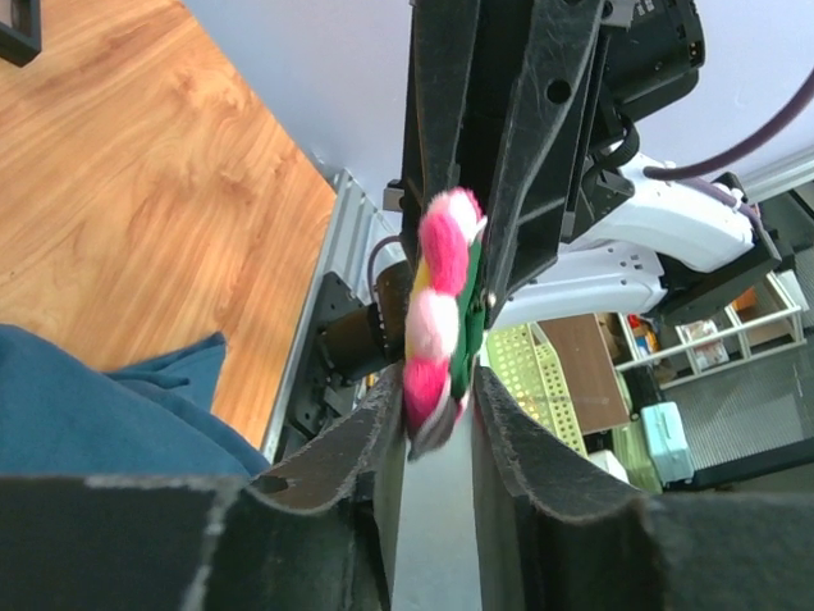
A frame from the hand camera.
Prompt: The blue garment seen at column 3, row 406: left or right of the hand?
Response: My answer: left.

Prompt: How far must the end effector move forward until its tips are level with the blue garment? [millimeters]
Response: Around 9 mm forward.

